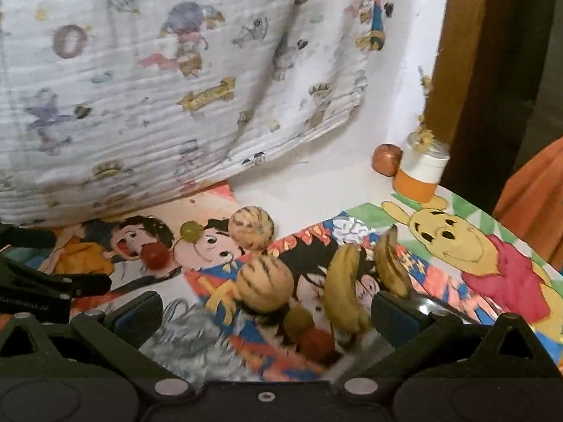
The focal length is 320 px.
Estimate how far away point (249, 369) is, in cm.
25.3
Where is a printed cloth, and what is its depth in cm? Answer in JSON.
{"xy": [103, 67], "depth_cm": 26.8}
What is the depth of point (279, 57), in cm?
39.6
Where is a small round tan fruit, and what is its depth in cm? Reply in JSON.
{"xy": [252, 229], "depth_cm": 36.1}
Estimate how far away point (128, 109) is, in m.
0.310
